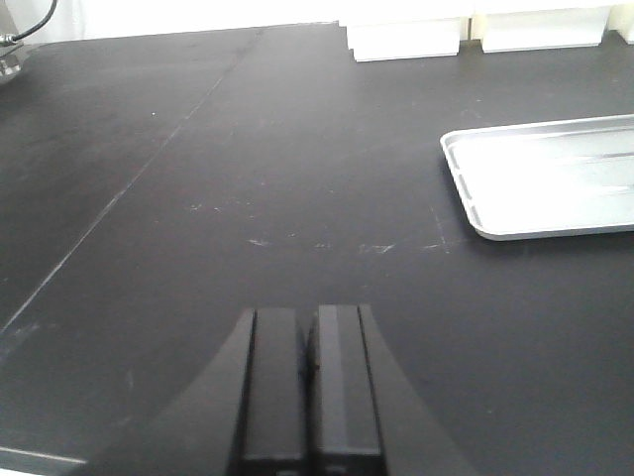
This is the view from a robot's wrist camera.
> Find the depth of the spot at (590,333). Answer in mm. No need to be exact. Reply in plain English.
The spot at (590,333) lies at roughly 258 millimetres from the camera.
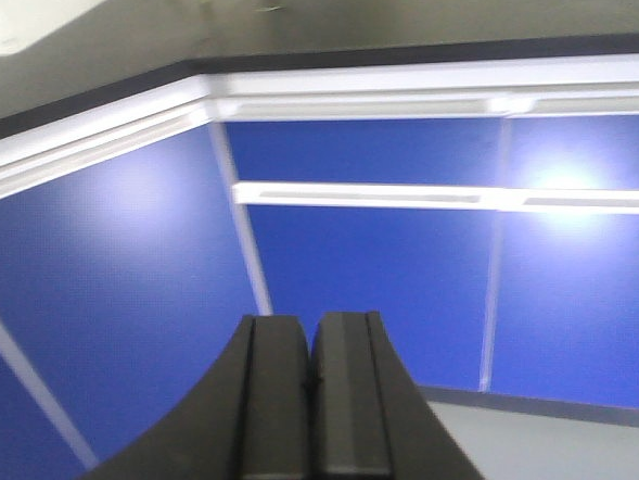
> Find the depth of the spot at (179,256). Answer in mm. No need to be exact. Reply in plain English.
The spot at (179,256) lies at roughly 822 millimetres from the camera.
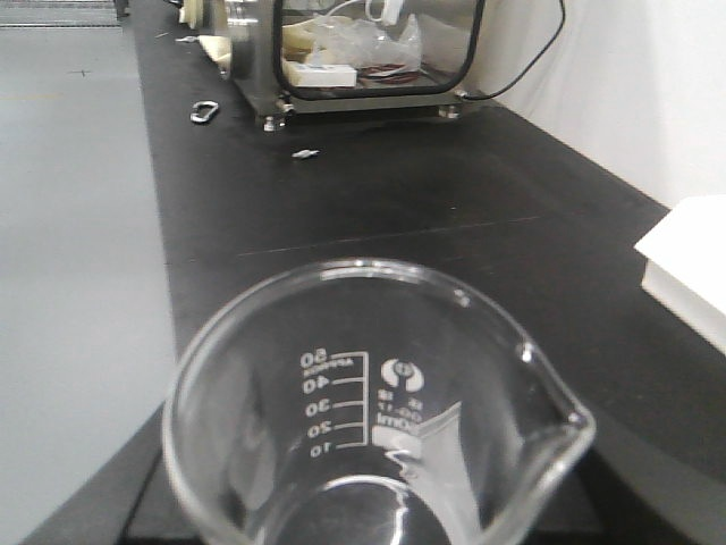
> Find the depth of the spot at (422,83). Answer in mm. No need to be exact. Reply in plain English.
The spot at (422,83) lies at roughly 1145 millimetres from the camera.
